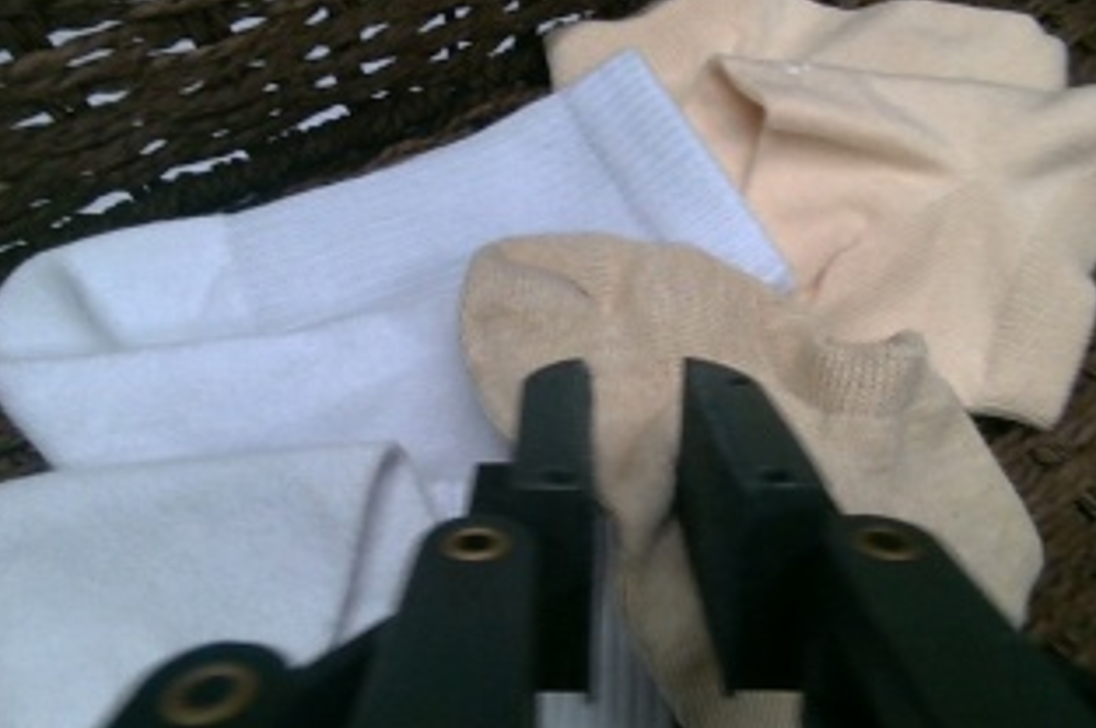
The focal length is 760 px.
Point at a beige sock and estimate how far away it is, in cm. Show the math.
Position in the image: (947, 180)
Endpoints: (635, 18), (1094, 265)
Size in the image = √((1094 − 635)² + (265 − 18)²) = 521 px
Physical size ≈ 11.8 cm
Distance from the camera = focal length × physical size / size in the image = 760 × 11.8 / 521 = 17.2 cm
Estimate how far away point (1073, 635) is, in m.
0.14
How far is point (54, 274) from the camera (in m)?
0.15
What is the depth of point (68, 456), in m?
0.13
